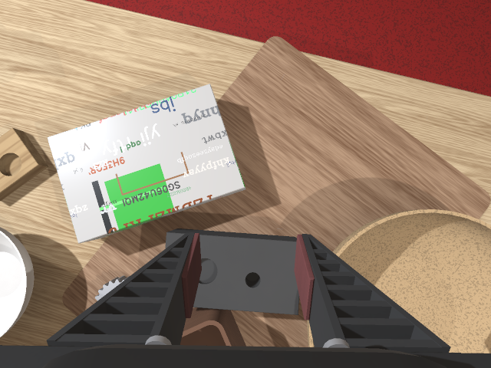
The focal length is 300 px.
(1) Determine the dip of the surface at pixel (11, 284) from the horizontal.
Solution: Approx. 0°.
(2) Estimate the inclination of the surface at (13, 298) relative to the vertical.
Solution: Approx. 55°.
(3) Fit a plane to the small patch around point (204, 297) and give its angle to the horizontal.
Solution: Approx. 0°.
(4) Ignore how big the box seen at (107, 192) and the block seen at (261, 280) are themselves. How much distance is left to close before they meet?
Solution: Approx. 19 millimeters.
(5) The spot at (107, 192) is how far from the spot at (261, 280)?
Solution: Approx. 192 millimeters.
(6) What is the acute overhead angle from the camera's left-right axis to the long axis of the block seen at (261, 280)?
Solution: Approx. 4°.
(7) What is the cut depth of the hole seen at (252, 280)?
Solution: Approx. 27 millimeters.
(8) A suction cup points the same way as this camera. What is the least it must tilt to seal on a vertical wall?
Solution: Approx. 86°.
